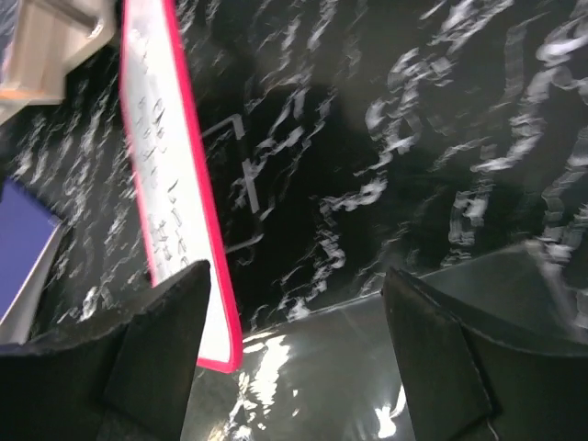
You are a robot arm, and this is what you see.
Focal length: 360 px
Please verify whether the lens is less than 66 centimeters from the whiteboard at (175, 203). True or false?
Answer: True
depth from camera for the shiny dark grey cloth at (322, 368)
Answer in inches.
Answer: Roughly 13.7 inches
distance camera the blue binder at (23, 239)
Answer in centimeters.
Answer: Roughly 58.2 centimeters
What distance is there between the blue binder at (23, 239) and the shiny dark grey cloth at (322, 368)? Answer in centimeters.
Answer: Roughly 53.9 centimeters
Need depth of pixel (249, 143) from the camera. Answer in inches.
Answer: Roughly 16.3 inches
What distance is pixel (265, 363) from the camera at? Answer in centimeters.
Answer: Roughly 38.2 centimeters
